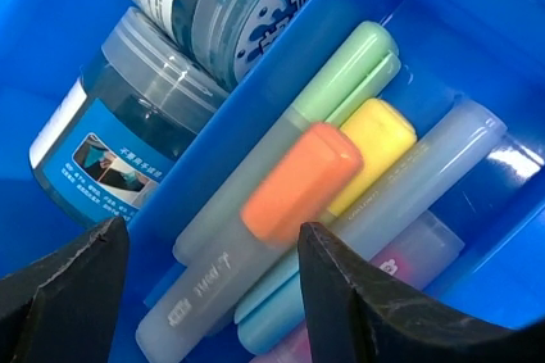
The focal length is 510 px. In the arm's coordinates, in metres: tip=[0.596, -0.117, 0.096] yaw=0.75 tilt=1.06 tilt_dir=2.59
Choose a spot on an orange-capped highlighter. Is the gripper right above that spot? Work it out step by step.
Orange-capped highlighter: at (322, 163)
Going straight down, the gripper lands at: (252, 232)
Error right in the picture: about 0.025 m
Error up in the picture: about 0.023 m
Picture right, in the arm's axes = (cos(yaw), sin(yaw)) = (cos(0.75), sin(0.75)) = (0.732, 0.682)
Picture up, in the arm's axes = (-sin(yaw), cos(yaw)) = (-0.682, 0.732)
Move = error right * picture right + error up * picture up = 0.025 * (0.732, 0.682) + 0.023 * (-0.682, 0.732) = (0.003, 0.034) m
Goal = tip + move = (0.596, -0.117) + (0.003, 0.034) = (0.599, -0.083) m
Length of the move = sqrt(0.003^2 + 0.034^2) = 0.034 m
Lined up (within 0.02 m)? 0.034 >= 0.02, so no
